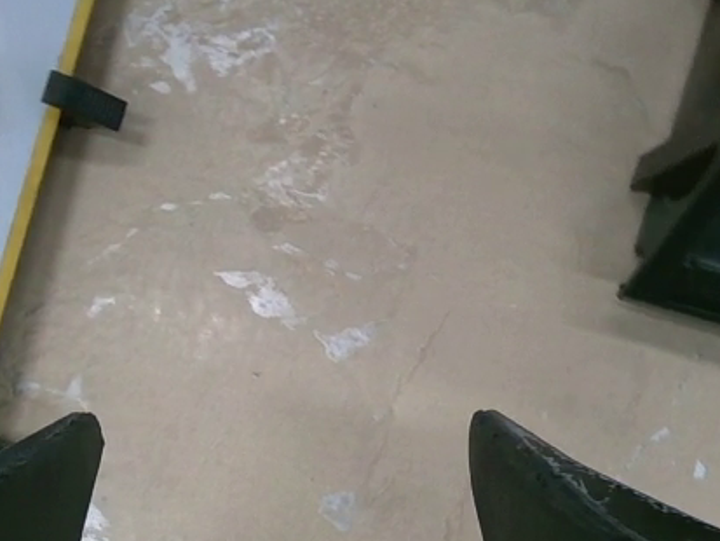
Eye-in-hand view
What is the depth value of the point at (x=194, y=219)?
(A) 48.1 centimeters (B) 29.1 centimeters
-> (B)
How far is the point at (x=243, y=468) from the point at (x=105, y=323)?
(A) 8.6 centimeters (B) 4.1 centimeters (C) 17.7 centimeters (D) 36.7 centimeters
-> (A)
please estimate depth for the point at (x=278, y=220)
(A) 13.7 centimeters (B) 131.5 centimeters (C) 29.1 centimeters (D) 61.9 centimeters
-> (C)
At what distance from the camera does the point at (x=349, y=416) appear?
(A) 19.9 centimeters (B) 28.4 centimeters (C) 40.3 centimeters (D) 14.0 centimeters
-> (B)
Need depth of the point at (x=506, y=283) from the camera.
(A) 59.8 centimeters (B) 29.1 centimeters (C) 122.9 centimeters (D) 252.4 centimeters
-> (B)
